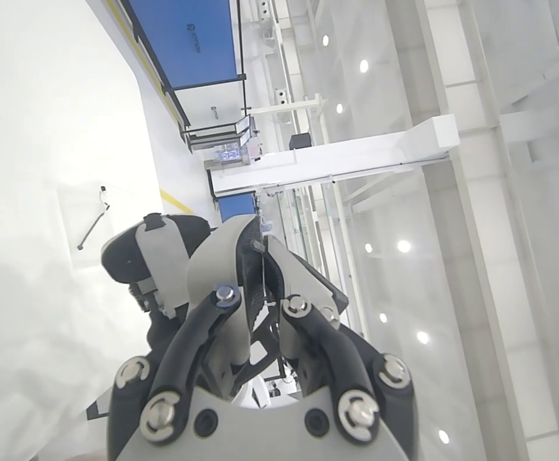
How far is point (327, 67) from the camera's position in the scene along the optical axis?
16.152 feet

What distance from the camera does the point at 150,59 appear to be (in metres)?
2.39

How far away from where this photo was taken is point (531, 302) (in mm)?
2834

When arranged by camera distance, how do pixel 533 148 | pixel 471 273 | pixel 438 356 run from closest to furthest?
pixel 533 148, pixel 471 273, pixel 438 356

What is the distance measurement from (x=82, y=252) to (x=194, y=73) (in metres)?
2.96

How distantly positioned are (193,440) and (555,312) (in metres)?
3.78

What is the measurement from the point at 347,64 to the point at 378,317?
14.424ft

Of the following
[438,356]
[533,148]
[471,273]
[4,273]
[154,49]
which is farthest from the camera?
[438,356]

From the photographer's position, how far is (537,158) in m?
2.60

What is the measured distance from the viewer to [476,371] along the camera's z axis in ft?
10.94

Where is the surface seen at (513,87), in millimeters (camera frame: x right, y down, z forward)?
(2225, -1366, 2624)

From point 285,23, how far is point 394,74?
2874 mm

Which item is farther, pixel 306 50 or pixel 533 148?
pixel 306 50

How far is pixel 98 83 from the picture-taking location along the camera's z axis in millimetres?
399

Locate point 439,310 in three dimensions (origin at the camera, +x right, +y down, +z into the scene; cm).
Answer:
(213.9, 107.7, 365.4)

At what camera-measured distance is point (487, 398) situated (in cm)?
322.7

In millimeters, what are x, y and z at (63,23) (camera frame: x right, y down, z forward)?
(-287, -275, 328)

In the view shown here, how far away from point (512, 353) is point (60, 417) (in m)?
3.79

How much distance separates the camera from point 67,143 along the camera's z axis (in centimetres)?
30.4

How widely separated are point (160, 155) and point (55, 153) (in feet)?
7.80

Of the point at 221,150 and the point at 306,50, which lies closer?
the point at 221,150

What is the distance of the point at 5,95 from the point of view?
22.3 centimetres

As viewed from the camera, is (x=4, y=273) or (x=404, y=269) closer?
(x=4, y=273)
